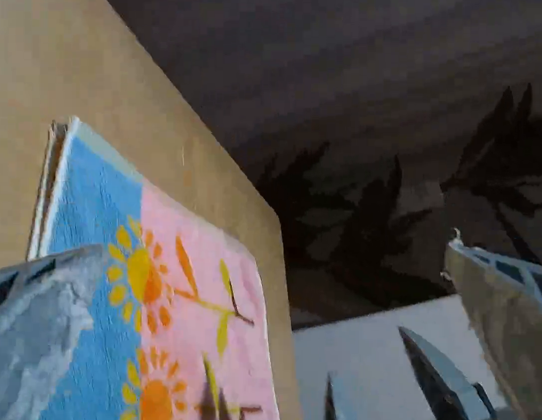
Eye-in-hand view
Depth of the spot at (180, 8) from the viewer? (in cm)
104.9cm or so.
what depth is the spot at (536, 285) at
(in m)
The spot at (536, 285) sits about 0.087m away.
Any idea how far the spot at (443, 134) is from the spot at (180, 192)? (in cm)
It's about 121.9cm.
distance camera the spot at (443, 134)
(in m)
I'd say 1.531m.
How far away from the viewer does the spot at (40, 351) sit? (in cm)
About 9.2cm from the camera.
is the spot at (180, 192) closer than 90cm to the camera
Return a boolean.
true
